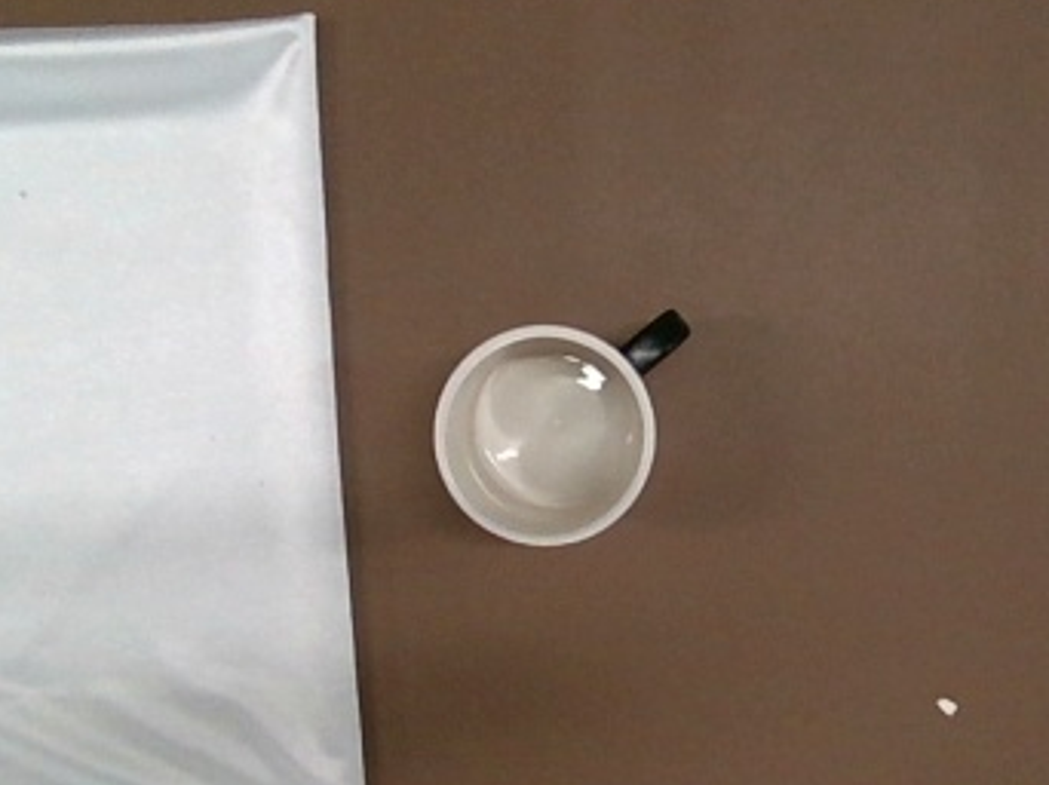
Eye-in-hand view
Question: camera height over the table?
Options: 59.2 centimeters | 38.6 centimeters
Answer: 59.2 centimeters

